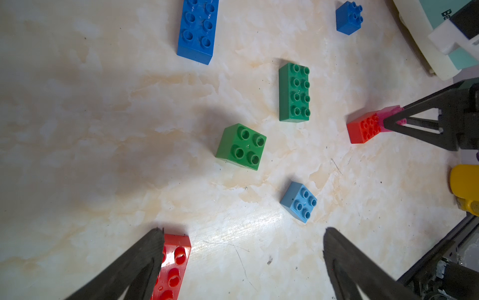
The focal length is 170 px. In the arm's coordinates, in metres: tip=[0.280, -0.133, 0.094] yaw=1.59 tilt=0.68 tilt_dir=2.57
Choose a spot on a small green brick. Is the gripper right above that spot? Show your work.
Small green brick: at (242, 144)
Spot straight below the gripper: (207, 204)
Offset right in the picture ≈ 0.020 m
Offset up in the picture ≈ 0.056 m
Picture right, in the arm's axes = (cos(yaw), sin(yaw)) = (cos(1.59), sin(1.59)) = (-0.019, 1.000)
Picture up, in the arm's axes = (-sin(yaw), cos(yaw)) = (-1.000, -0.019)
Move = offset right · picture right + offset up · picture up = 0.020 · (-0.019, 1.000) + 0.056 · (-1.000, -0.019) = (-0.056, 0.019) m
Target = tip + move = (0.280, -0.133) + (-0.056, 0.019) = (0.224, -0.114) m
Length of the move = √((-0.056)² + 0.019²) = 0.059 m
Lined up (within 0.02 m)? 0.059 ≥ 0.02, so no
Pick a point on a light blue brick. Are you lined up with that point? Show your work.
Light blue brick: at (298, 198)
Spot straight below the gripper: (207, 204)
Offset right in the picture ≈ 0.103 m
Offset up in the picture ≈ 0.001 m
Picture right, in the arm's axes = (cos(yaw), sin(yaw)) = (cos(1.59), sin(1.59)) = (-0.019, 1.000)
Picture up, in the arm's axes = (-sin(yaw), cos(yaw)) = (-1.000, -0.019)
Move = offset right · picture right + offset up · picture up = 0.103 · (-0.019, 1.000) + 0.001 · (-1.000, -0.019) = (-0.003, 0.103) m
Target = tip + move = (0.280, -0.133) + (-0.003, 0.103) = (0.277, -0.030) m
Length of the move = √((-0.003)² + 0.103²) = 0.103 m
Lined up (within 0.02 m)? 0.103 ≥ 0.02, so no
